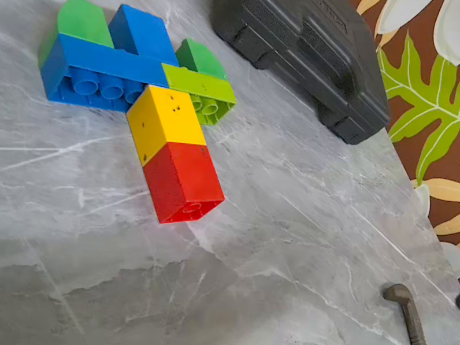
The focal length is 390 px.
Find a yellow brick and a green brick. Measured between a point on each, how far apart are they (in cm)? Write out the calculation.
Yellow brick: pixel (164, 121), depth ≈ 24.2 cm
Green brick: pixel (210, 92), depth ≈ 28.8 cm
Gap across the image ≈ 3.7 cm
Depth gap = 28.8 - 24.2 = 4.6 cm
Total distance = √(gap across the image² + depth gap²) = √(3.7² + 4.6²) = 5.9 cm
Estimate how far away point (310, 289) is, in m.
0.34
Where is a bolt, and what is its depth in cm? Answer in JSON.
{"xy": [395, 292], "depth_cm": 42.1}
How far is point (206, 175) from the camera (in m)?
0.25
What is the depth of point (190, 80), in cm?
27.6
